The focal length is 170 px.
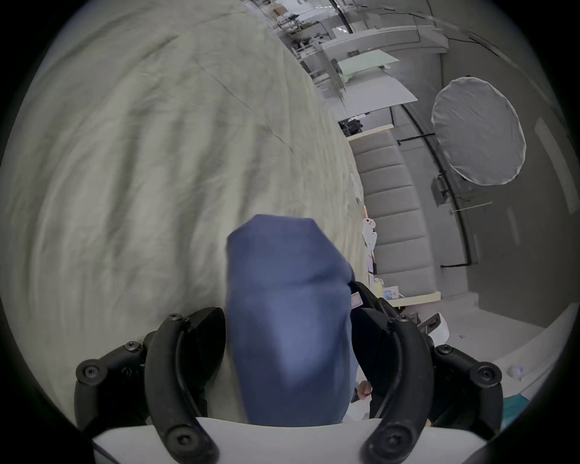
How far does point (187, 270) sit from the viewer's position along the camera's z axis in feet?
0.253

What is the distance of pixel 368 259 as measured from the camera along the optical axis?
717 mm

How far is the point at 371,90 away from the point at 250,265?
3611mm

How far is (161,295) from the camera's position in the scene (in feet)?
0.202

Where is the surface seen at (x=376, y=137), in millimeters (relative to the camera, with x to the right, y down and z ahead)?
(613, -673, 1003)

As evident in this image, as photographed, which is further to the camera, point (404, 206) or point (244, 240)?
point (404, 206)

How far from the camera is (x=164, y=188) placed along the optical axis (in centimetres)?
7.2

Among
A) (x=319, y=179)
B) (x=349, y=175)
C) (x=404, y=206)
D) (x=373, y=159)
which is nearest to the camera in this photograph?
(x=319, y=179)

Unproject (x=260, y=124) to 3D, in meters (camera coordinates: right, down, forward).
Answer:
(-0.032, -0.118, 0.162)

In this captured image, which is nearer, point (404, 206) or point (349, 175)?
point (349, 175)

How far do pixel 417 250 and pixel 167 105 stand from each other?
3.463 feet

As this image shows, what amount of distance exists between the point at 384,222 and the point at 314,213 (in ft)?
2.720

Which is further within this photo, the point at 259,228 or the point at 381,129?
the point at 381,129

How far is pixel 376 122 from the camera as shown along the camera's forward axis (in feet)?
22.163

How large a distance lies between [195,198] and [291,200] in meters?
0.117

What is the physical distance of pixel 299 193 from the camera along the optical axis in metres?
0.213

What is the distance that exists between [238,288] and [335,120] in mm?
1110

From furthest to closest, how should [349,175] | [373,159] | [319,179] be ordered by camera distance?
[373,159]
[349,175]
[319,179]

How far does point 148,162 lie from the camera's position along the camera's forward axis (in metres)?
0.063

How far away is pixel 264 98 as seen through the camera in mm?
181

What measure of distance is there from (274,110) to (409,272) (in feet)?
3.133

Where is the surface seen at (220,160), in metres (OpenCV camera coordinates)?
(-0.049, -0.051, 0.109)

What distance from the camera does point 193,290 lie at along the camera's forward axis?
0.253 feet
